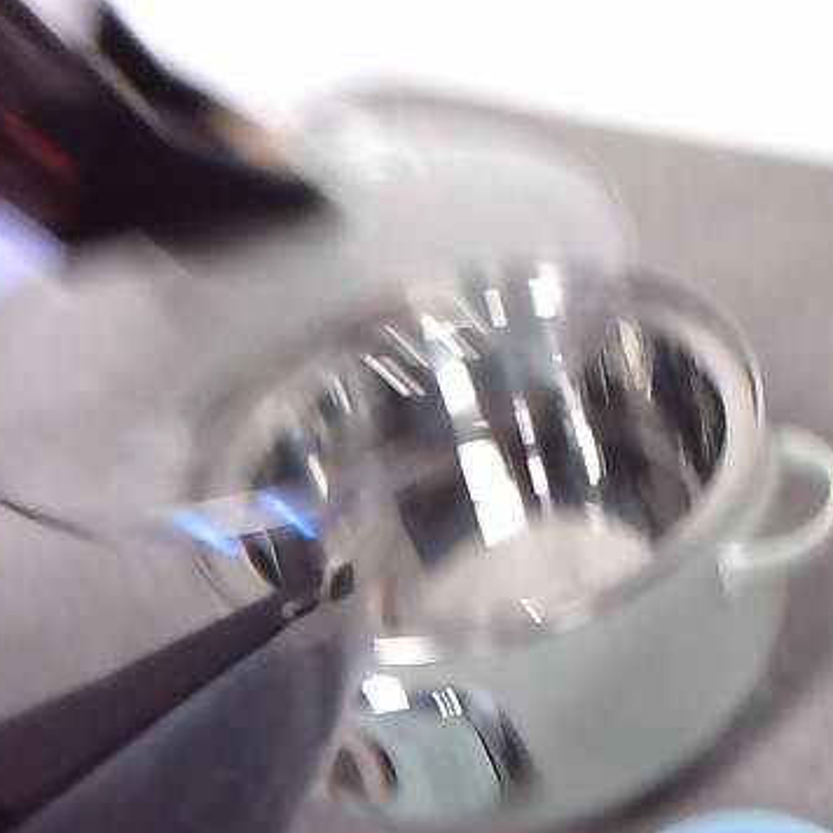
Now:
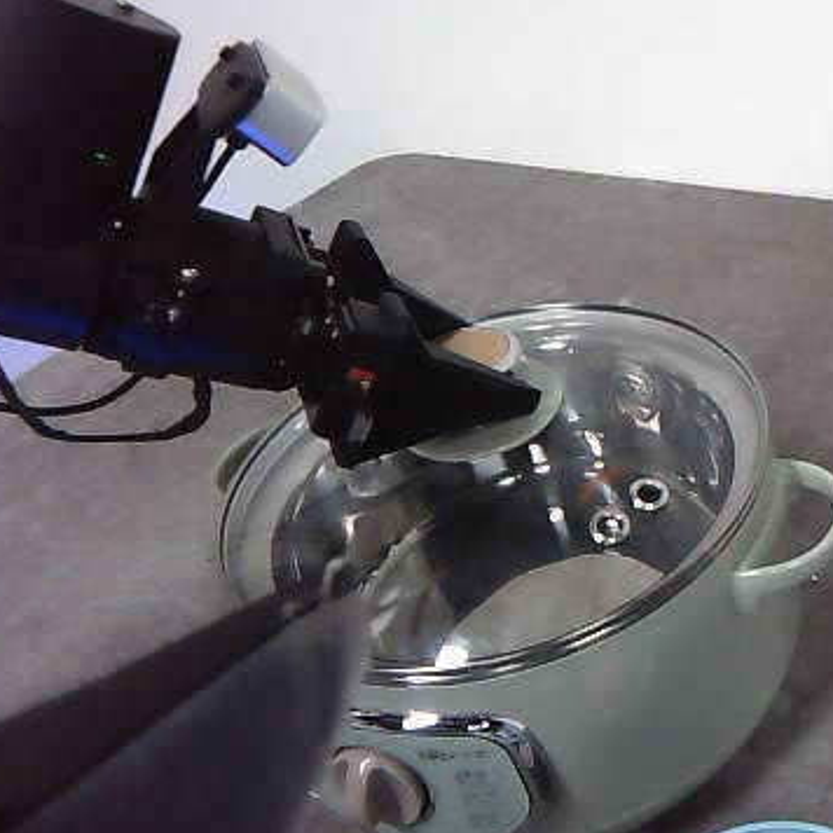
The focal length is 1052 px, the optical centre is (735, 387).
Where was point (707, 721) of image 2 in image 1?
[686, 705]
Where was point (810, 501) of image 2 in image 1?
[804, 481]
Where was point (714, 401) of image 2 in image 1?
[710, 370]
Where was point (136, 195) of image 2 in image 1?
moved
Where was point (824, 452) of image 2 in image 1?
[818, 427]
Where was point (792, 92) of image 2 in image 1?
[801, 46]
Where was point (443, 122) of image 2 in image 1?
[435, 56]
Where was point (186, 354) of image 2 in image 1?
moved
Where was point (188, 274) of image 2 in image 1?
moved
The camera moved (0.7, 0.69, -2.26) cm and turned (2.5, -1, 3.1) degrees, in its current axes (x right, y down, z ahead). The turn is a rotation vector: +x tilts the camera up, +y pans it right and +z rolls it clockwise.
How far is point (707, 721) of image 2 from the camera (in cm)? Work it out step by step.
Same point in image 1: (686, 705)
Lens distortion: small
With the camera's turn undone = (686, 705) rotated by (-2.5, 1, -3.1) degrees = (723, 757)
Shift in y = 757 - 721 = 36 px
Pixels from centre = 757 - 387 = 370 px
Depth = (focal length * move down - pixels from centre * move ahead) / shift = (1052 * 0.69 - 370 * (-2.26)) / 36 = (725.88 - (-836.2)) / 36 = 1562.08 / 36 = 43.4 cm
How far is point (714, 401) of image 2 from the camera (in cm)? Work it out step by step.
Same point in image 1: (710, 370)
Lens distortion: small
With the camera's turn undone = (710, 370) rotated by (-2.5, 1, -3.1) degrees = (729, 417)
Shift in y = 417 - 401 = 16 px
Pixels from centre = 417 - 387 = 30 px
Depth = (focal length * move down - pixels from centre * move ahead) / shift = (1052 * 0.69 - 30 * (-2.26)) / 16 = (725.88 - (-67.8)) / 16 = 793.68 / 16 = 49.6 cm
